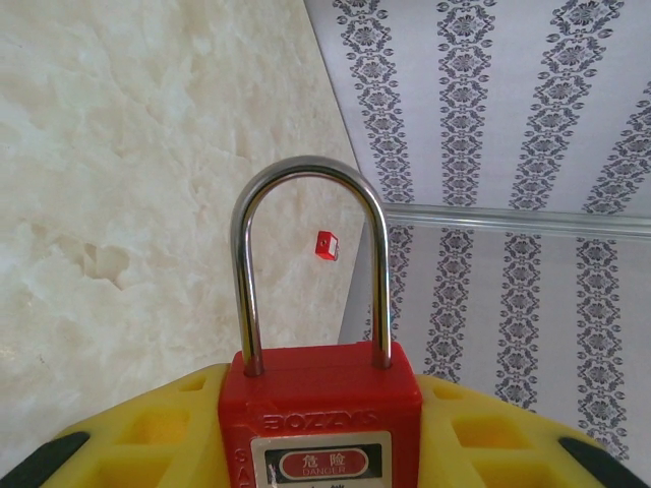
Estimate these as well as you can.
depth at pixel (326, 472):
0.077 meters.
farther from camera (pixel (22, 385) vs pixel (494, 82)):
Pixel (494, 82).
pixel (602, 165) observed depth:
0.678 meters.
